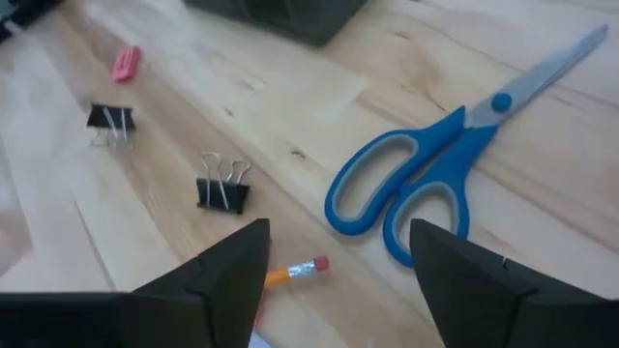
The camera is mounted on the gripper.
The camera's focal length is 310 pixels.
If a robot correctly reported which side of the black clip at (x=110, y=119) the scissors is on, what did it report, left or right? right
Looking from the camera, should the label 'the scissors is on the right of the pink eraser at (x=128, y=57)' be rejected? no
A helper must lay a rope straight from the camera to one object. Which requires the longest rope, the black clip or the scissors? the black clip
Starting a slow downward pan at the top of the picture, which would a viewer see before the other: the pink eraser or the black clip? the pink eraser
Making a collage where they overlap and the real depth order is kept, which of the scissors or the pink eraser goes in front? the scissors
To fix the centring error on the black clip, should the camera be rotated right or left? left
